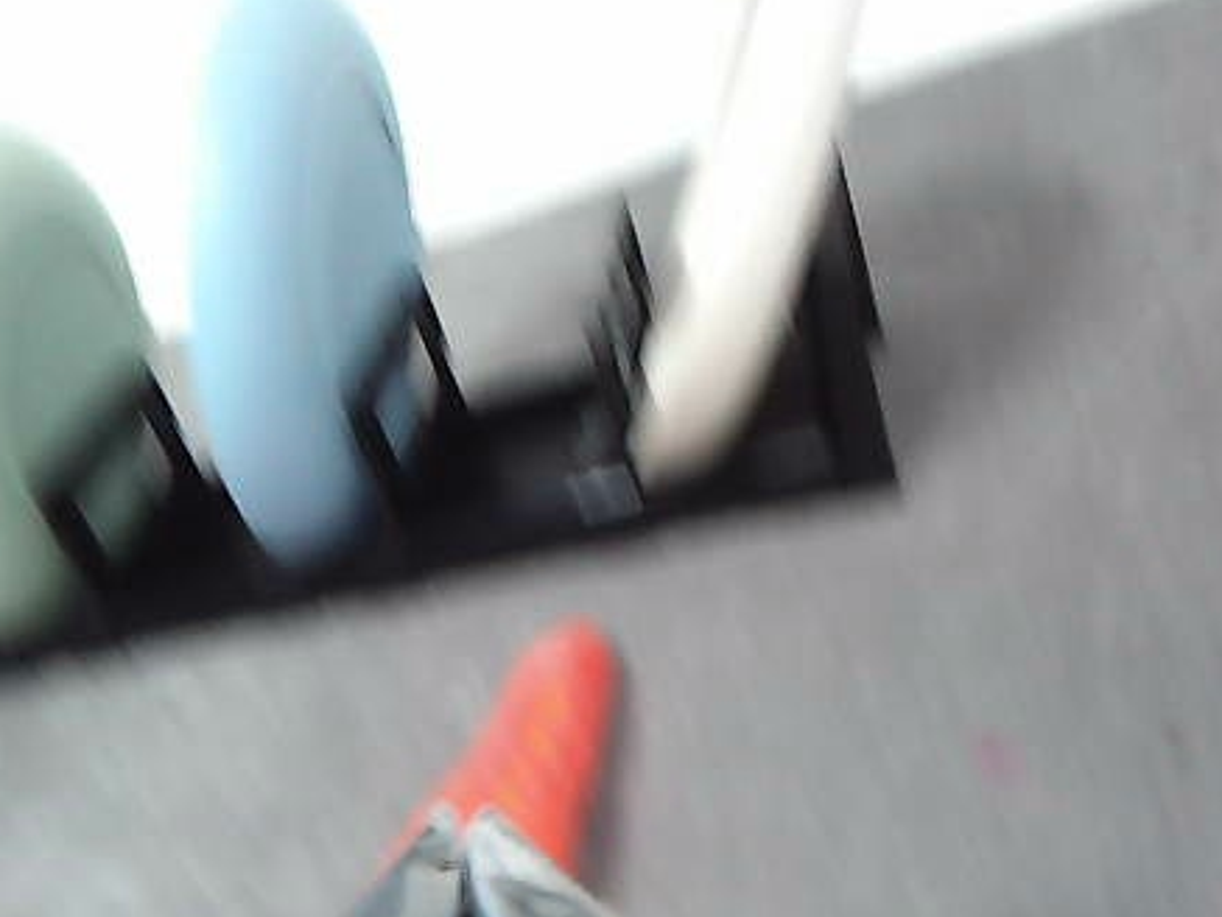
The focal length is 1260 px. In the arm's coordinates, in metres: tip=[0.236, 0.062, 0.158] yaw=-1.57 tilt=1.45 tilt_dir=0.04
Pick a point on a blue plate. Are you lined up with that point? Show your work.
Blue plate: pixel (306, 250)
Going straight down, the gripper lands: below the picture
Offset right in the picture: about -0.047 m
Offset up in the picture: about 0.298 m
Picture right, in the arm's axes = (cos(yaw), sin(yaw)) = (cos(-1.57), sin(-1.57)) = (0.001, -1.000)
Picture up, in the arm's axes = (-sin(yaw), cos(yaw)) = (1.000, 0.001)
Move = offset right * picture right + offset up * picture up = -0.047 * (0.001, -1.000) + 0.298 * (1.000, 0.001) = (0.298, 0.047) m
Goal = tip + move = (0.236, 0.062) + (0.298, 0.047) = (0.534, 0.109) m
Distance to move = sqrt(0.298^2 + 0.047^2) = 0.302 m
Lined up (within 0.02 m)? 0.302 >= 0.02, so no
